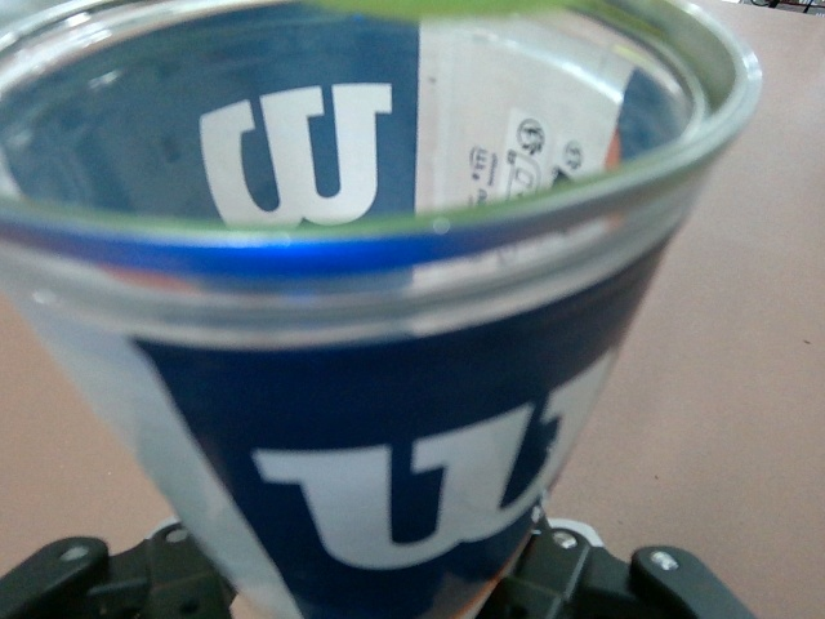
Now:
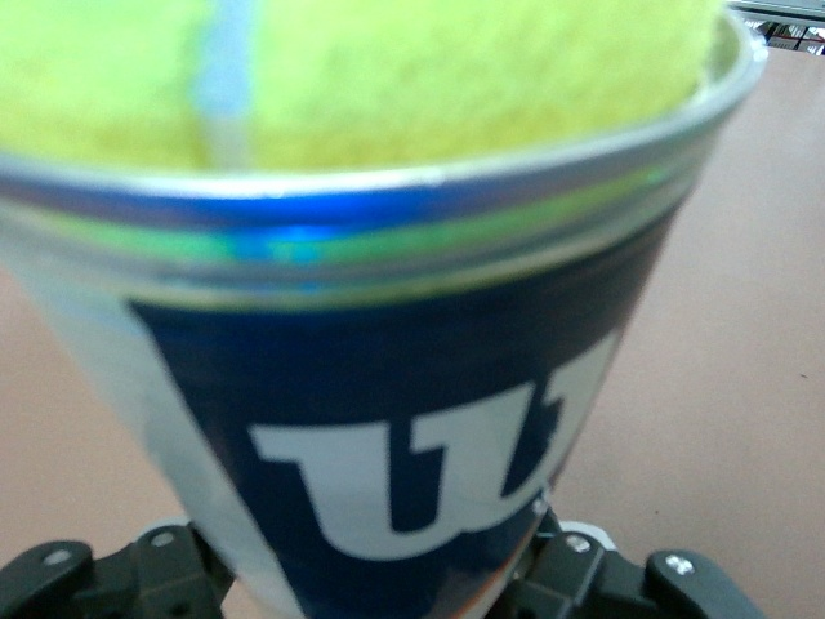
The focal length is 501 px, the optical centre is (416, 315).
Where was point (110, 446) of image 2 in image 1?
[94, 413]
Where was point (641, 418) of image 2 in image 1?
[640, 384]
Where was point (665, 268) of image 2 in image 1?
hidden
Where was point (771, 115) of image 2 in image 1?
[778, 79]
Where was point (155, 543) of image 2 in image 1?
on the gripper
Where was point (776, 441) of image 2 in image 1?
[778, 407]
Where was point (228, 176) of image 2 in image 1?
moved
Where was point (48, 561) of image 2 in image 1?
on the gripper
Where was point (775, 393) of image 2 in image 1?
[777, 359]
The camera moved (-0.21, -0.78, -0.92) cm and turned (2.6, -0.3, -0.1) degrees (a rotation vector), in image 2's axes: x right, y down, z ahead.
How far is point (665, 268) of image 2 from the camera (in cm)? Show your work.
Match in image 1: hidden, so can't triangulate
Depth: about 39.4 cm
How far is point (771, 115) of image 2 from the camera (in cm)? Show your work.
Match in image 1: (778, 79)
Lens distortion: small
With the camera's turn undone = (778, 79) rotated by (-2.6, 0.3, 0.1) degrees = (775, 106)
Shift in y = 106 - 115 = -9 px, too small to triangulate
Depth: about 64.6 cm
